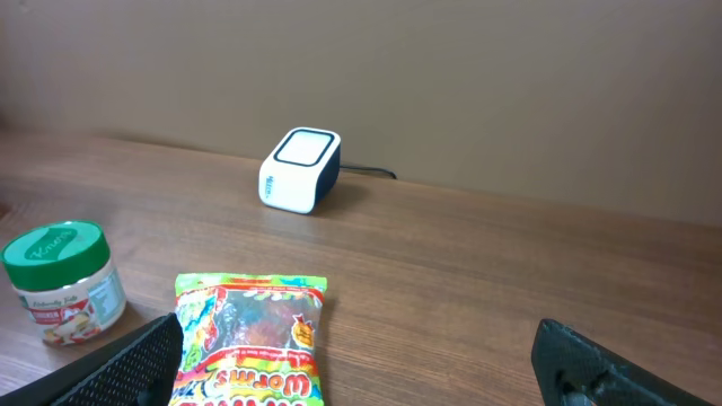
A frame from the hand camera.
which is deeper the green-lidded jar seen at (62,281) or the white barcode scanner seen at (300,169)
the white barcode scanner
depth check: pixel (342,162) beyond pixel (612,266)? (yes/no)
yes
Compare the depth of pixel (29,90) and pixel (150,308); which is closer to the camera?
pixel (150,308)
